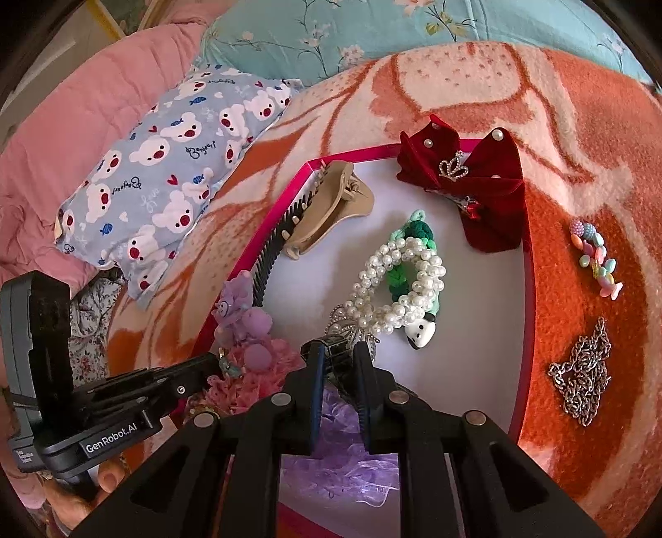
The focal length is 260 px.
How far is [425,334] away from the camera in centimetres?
12.0

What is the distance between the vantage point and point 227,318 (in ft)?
0.477

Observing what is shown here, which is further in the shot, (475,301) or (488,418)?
(475,301)

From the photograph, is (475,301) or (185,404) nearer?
(475,301)

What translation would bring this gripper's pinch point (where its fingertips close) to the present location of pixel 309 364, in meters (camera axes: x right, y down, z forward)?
(-0.012, -0.004, -0.030)

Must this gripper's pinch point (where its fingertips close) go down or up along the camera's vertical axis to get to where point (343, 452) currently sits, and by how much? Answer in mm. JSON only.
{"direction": "down", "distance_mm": 37}

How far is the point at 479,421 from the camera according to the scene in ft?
0.206

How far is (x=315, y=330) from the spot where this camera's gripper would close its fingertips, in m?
0.042

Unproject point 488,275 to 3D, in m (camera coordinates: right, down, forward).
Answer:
(0.090, -0.005, 0.132)

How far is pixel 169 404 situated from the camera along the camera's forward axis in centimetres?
10.9

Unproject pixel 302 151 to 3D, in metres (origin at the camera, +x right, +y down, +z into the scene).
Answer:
(-0.049, -0.195, 0.338)

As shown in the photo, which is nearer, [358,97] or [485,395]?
[485,395]

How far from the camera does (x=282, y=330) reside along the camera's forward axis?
0.180 m

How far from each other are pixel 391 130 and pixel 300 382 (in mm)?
291

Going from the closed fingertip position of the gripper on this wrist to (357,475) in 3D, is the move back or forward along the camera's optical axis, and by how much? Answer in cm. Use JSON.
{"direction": "back", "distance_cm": 4.4}

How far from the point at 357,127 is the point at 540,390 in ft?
1.135

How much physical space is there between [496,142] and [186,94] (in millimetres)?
524

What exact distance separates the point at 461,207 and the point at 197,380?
206mm

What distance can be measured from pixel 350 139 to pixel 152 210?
0.320 meters

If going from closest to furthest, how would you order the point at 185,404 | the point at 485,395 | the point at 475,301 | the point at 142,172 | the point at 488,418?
the point at 488,418, the point at 485,395, the point at 475,301, the point at 185,404, the point at 142,172

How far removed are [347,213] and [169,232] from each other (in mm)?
319

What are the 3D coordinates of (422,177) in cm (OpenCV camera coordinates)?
(6.8, -8.5, 18.2)

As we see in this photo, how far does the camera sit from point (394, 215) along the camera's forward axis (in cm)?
19.4

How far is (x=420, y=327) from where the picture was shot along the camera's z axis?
12.2cm

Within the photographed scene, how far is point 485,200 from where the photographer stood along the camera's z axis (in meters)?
0.134

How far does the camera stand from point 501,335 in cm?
10.8

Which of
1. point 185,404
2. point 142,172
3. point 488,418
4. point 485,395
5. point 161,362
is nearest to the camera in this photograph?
point 488,418
